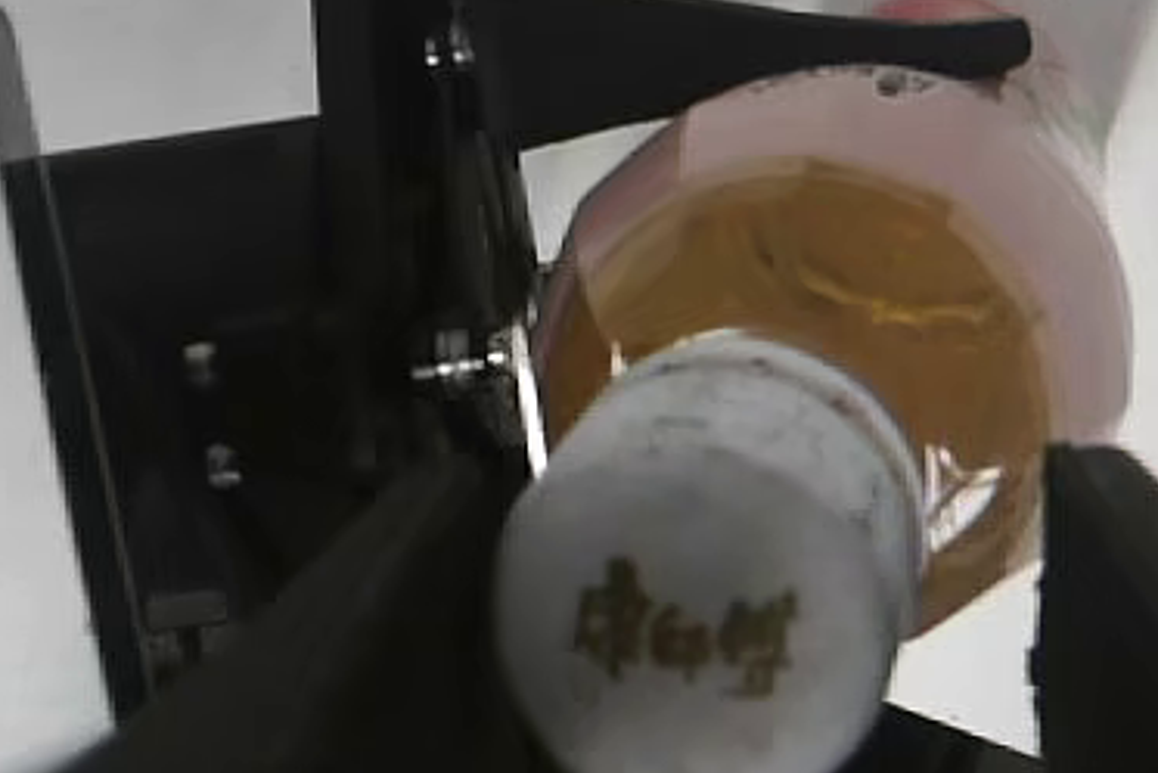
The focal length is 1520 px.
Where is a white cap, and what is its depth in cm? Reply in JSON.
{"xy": [715, 551], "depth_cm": 9.4}
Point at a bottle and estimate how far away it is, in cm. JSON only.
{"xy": [830, 311], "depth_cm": 13.1}
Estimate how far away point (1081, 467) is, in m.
0.112
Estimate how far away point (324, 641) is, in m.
0.089
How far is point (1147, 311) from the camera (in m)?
0.312
